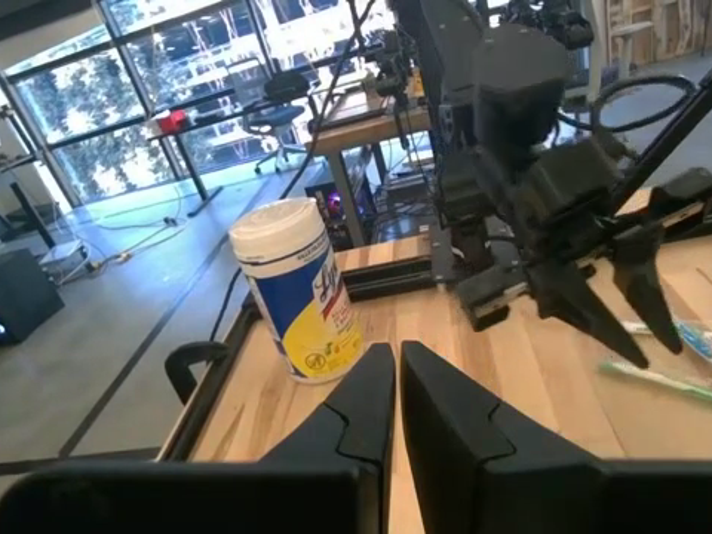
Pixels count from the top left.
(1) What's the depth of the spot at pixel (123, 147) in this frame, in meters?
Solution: 5.070 meters
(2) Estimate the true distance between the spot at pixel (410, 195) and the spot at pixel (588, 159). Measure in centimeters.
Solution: 262.1 centimeters
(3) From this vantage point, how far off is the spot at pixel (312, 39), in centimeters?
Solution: 426.7 centimeters
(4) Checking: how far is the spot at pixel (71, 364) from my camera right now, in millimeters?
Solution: 2742 millimeters
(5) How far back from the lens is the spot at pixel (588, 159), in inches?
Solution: 11.4 inches
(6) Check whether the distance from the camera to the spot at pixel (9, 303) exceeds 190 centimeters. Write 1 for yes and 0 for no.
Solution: 1
